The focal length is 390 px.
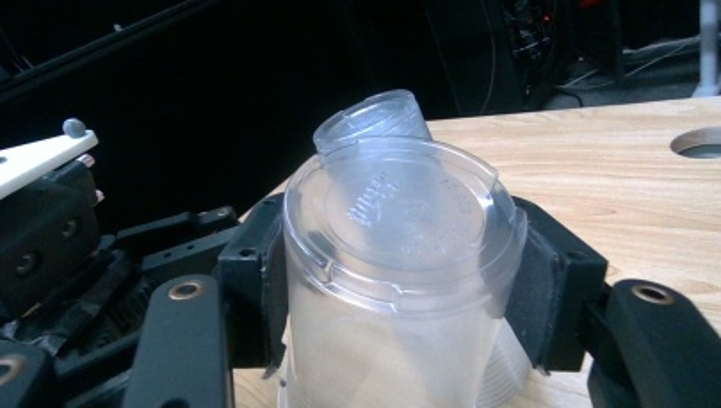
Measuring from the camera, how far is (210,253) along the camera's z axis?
0.16 metres

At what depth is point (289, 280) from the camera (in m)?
0.08

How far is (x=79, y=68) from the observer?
909 mm

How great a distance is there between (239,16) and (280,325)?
128.7cm

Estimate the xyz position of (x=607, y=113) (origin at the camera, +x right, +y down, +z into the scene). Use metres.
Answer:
(0.275, -0.101, 0.433)

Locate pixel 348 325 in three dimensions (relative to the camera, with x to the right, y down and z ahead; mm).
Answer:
(-2, 24, 76)

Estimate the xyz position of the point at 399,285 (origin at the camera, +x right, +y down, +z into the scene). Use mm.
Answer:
(7, 15, 73)

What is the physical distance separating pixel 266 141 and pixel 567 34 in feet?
5.20

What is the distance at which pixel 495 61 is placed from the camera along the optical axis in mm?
1524

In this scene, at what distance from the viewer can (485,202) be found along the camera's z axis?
0.09 m

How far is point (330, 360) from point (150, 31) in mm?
1180

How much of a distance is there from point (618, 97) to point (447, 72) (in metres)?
0.71

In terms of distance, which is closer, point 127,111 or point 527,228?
point 527,228

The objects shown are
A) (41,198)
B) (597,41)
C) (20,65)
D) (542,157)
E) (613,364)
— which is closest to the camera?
(613,364)

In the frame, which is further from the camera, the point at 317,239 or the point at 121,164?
the point at 121,164

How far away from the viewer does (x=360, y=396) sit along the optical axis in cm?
8.4

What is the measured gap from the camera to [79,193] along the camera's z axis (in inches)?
5.63

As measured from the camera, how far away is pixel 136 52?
0.99 meters

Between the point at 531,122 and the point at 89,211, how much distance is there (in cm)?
48.4

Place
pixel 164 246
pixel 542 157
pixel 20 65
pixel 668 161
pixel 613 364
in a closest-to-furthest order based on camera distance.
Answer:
pixel 613 364, pixel 164 246, pixel 668 161, pixel 542 157, pixel 20 65

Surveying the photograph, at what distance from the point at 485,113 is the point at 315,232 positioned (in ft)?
5.61

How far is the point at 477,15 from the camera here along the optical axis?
57.27 inches
